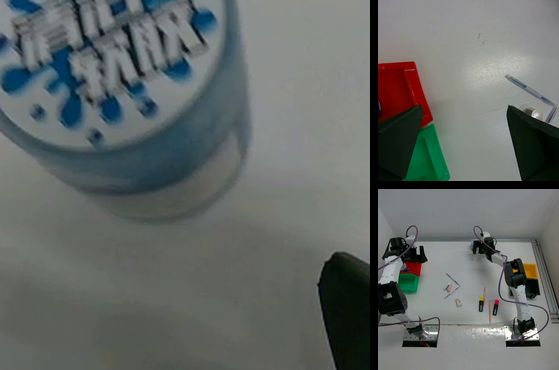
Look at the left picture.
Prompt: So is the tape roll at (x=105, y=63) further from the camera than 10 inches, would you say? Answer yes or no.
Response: No.

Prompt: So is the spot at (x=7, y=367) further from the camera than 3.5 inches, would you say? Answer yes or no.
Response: Yes.

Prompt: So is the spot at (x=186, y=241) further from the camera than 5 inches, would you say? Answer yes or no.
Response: Yes.

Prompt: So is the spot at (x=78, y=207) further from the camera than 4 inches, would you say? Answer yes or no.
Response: Yes.

